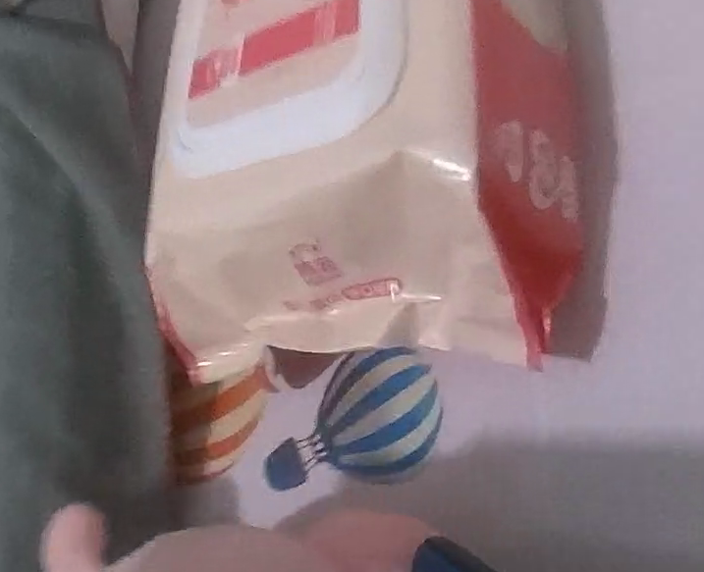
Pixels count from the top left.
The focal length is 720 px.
Quick one: point (496, 303) or point (115, 260), which is farther out from the camera?
Point (115, 260) is the more distant one.
How far into the scene is point (525, 538), counting from the camera?
Somewhere near 16.6 cm.
How far is point (303, 487) from where the picture was taken?
It's roughly 21.0 cm from the lens.
Camera distance of point (165, 298)?
About 20.2 cm.
distance from camera to point (221, 88)?
Around 18.8 cm.
What depth does the camera see point (637, 250) at?
I'd say 16.7 cm.
Say how far point (165, 298) is from point (637, 250).
About 12.7 cm, straight-line.
